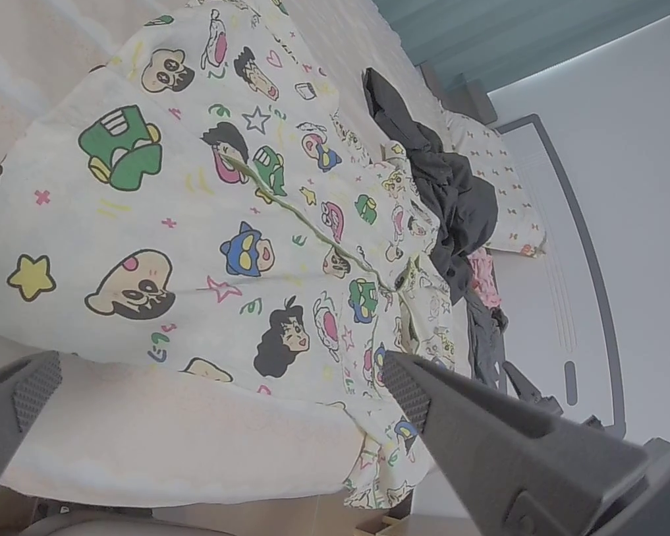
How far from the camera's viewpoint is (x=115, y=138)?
0.141 meters

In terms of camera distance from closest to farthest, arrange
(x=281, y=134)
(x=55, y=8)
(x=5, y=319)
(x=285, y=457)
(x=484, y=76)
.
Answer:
(x=5, y=319), (x=55, y=8), (x=285, y=457), (x=281, y=134), (x=484, y=76)

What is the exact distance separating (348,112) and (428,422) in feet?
1.594

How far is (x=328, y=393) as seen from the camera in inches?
11.68

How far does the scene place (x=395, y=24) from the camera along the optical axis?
4.862 ft

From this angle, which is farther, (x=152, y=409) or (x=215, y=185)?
(x=215, y=185)

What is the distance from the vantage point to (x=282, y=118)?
312mm

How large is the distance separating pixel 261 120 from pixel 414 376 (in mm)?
254

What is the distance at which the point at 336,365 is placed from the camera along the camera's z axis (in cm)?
30.8

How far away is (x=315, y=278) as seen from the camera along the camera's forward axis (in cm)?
30.4

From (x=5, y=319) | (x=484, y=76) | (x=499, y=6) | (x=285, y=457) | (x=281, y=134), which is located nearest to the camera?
(x=5, y=319)

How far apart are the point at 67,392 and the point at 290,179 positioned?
0.800ft

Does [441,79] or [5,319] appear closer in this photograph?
[5,319]

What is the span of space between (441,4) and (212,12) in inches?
65.92

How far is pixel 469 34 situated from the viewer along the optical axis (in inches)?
61.43

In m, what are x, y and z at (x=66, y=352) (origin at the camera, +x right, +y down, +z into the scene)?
(-0.116, 0.045, 0.124)

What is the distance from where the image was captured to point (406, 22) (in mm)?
1475

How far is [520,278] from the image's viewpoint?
149.2cm

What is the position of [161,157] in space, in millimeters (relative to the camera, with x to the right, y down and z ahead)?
(-95, -61, 167)

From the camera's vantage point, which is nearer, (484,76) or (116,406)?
(116,406)

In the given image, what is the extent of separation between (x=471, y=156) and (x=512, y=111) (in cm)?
66.7

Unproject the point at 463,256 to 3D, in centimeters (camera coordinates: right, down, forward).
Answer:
(28.6, -1.9, 78.4)

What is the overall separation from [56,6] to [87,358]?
0.701 ft
